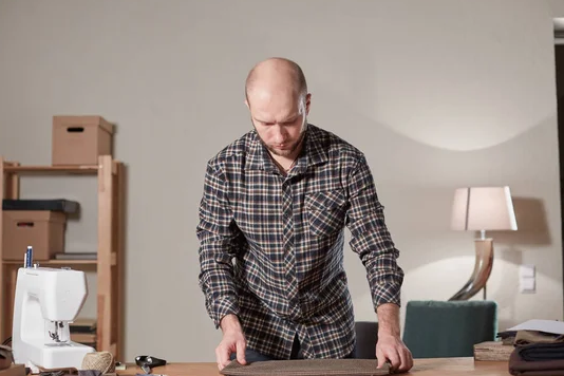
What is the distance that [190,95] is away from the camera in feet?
14.8

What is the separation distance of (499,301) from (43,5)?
10.1 feet

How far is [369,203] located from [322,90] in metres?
2.46

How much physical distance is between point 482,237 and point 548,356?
8.01 ft

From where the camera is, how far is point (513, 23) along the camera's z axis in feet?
14.8

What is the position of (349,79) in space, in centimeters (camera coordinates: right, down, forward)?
(38, -61, 449)

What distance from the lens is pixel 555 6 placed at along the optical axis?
4.51m

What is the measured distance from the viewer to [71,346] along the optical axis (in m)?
2.06

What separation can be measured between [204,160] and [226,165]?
235 centimetres

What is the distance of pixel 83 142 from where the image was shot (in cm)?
417

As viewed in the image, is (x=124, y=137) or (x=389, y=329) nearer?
(x=389, y=329)

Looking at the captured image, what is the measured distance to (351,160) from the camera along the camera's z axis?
6.96ft

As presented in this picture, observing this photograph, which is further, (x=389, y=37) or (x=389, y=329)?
(x=389, y=37)

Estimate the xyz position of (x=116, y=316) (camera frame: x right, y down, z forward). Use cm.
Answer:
(-91, 71, 441)

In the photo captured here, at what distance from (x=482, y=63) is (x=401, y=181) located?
2.64ft

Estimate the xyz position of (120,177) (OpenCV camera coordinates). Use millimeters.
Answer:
(-902, -56, 4469)

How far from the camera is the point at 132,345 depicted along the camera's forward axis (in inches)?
175

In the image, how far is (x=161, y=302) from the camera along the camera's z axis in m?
4.45

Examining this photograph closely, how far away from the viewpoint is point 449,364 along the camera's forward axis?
2.06m

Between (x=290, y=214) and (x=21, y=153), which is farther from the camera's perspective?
(x=21, y=153)

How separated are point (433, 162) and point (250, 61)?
1172 mm
